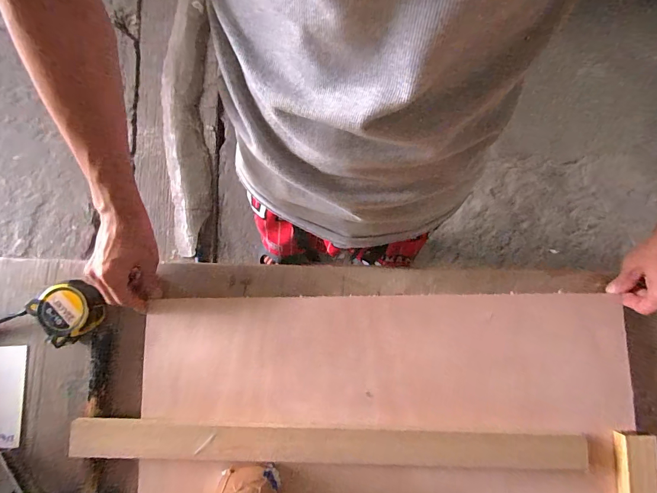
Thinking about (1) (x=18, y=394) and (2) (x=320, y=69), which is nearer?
(2) (x=320, y=69)

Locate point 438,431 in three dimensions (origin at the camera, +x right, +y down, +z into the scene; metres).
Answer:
(0.131, 0.220, 0.431)

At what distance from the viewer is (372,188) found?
36.0 centimetres

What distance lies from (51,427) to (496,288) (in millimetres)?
586

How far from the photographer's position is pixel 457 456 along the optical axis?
1.404 feet

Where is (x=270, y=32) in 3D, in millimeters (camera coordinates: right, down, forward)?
(-41, -149, 254)

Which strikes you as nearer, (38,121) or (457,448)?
(457,448)

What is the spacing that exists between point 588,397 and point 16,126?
1.891 meters

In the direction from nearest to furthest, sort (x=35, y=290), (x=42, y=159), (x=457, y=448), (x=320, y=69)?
(x=320, y=69)
(x=457, y=448)
(x=35, y=290)
(x=42, y=159)

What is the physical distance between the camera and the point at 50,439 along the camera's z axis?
0.441 meters

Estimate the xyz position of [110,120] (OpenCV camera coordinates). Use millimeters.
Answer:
(-225, -130, 375)

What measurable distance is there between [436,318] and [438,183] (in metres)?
0.185

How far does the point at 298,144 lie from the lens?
1.075ft

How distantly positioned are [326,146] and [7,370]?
0.485m

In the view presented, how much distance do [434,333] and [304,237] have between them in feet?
0.810

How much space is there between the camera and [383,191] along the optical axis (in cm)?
36.4

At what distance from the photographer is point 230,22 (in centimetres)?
27.2

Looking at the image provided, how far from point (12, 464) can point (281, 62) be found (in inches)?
21.44

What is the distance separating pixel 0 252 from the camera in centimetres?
129.7

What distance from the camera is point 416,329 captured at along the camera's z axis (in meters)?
0.461

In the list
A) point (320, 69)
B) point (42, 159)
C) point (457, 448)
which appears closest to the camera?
point (320, 69)

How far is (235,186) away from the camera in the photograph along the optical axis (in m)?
1.334
